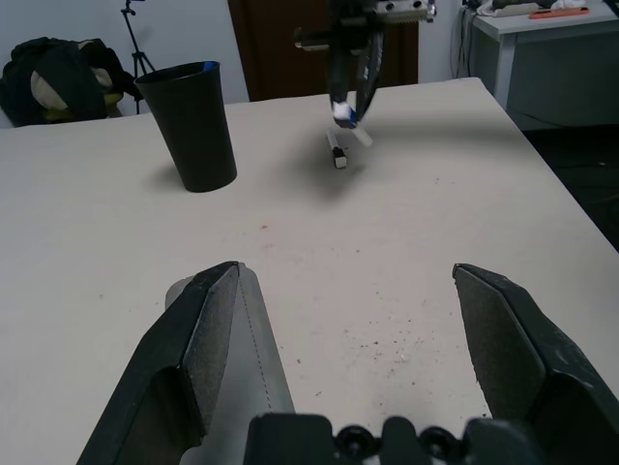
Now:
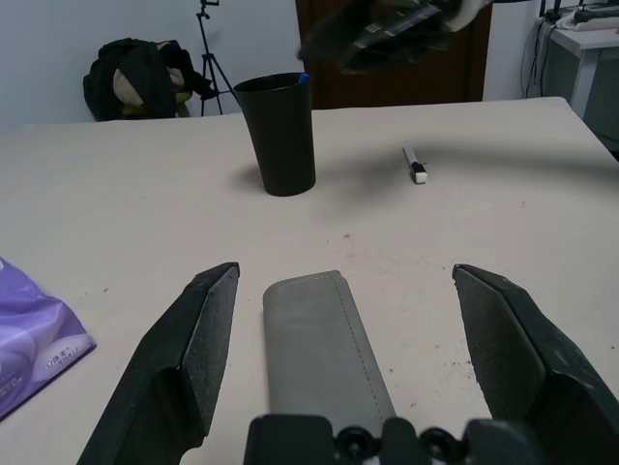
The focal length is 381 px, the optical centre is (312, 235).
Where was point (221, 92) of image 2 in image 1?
hidden
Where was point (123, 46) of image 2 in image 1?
[38, 47]
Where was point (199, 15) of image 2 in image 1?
[124, 12]
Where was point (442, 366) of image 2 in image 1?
[352, 350]
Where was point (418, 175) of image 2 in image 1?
[337, 160]
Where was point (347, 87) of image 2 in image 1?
[286, 81]
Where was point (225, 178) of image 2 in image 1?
[144, 178]
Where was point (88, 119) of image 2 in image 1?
[6, 126]
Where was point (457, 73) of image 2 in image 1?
[392, 61]
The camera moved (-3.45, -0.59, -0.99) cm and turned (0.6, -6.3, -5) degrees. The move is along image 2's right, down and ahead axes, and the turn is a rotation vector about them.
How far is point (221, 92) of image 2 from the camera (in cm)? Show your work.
In image 1: hidden, so can't triangulate
Estimated depth ≈ 235.7 cm
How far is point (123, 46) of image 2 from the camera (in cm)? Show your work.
In image 1: (38, 47)
Lens distortion: small
Without the rotation = (38, 47) rotated by (-0.6, 6.3, 5) degrees = (114, 44)
Shift in x = 114 − 123 = -9 px, too small to triangulate
Estimated depth ≈ 158.8 cm
